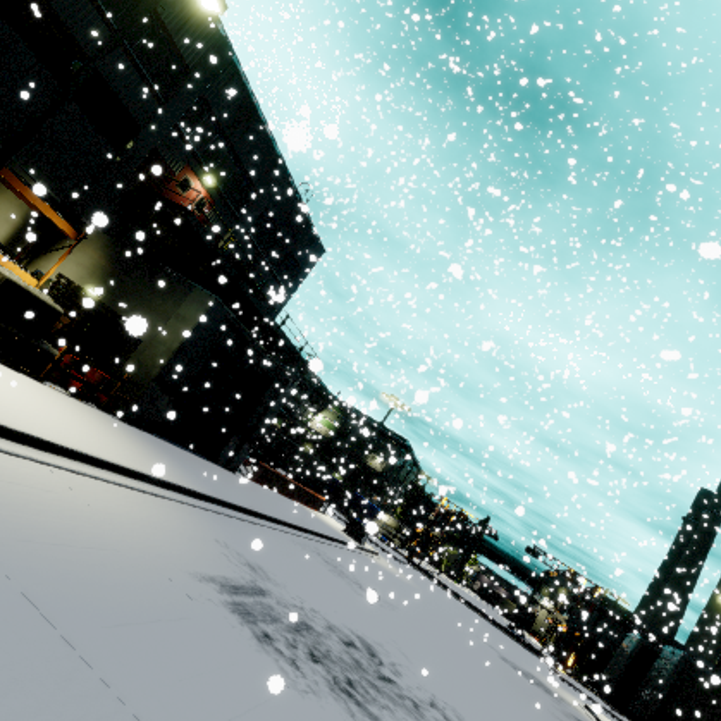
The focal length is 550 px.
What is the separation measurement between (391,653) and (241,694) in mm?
7857

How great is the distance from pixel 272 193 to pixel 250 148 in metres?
3.27

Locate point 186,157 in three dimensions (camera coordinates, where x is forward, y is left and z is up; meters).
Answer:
(24.58, 7.98, 9.28)

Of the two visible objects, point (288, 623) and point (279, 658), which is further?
point (288, 623)

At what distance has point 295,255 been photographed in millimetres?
35842

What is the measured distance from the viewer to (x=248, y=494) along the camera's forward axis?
20926mm

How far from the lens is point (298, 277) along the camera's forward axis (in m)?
37.1

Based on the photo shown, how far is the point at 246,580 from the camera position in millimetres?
10364

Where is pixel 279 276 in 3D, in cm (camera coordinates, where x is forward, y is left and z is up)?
(3570, 539, 557)

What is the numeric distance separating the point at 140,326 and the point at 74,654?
3170 mm

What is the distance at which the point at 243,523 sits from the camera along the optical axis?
15.9 metres

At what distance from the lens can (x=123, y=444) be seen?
43.7 feet

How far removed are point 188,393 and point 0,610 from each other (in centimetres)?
1609

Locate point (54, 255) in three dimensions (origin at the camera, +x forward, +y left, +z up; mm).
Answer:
(20441, 11673, 4011)

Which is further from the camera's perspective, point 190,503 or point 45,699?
point 190,503

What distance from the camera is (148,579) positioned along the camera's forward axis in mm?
7213

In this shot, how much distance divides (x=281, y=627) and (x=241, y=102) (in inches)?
944

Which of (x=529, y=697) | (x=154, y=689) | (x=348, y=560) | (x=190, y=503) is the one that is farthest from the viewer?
(x=348, y=560)

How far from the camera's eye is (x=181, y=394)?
63.2 feet

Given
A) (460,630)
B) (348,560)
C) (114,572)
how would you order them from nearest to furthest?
(114,572) → (348,560) → (460,630)

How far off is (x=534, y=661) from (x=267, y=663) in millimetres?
46233

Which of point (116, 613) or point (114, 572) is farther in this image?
point (114, 572)

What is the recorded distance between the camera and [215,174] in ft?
87.7
